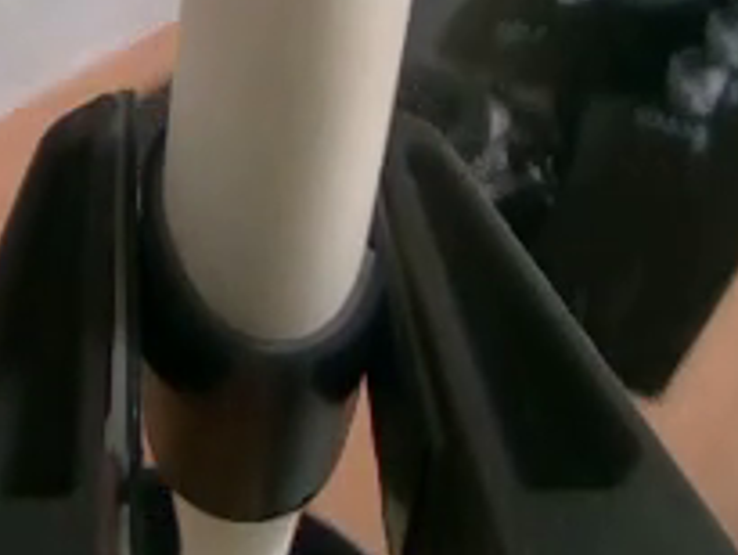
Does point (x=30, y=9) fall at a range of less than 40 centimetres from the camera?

No.

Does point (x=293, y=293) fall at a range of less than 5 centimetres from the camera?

No.

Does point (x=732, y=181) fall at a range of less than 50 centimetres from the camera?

No.

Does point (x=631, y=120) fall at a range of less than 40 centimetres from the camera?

No.

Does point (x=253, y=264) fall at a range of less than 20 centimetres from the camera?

Yes.

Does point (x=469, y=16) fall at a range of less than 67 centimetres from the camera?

No.

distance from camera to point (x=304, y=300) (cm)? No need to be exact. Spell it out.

Nine centimetres.

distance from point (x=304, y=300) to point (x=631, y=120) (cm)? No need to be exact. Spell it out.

Eighty centimetres.

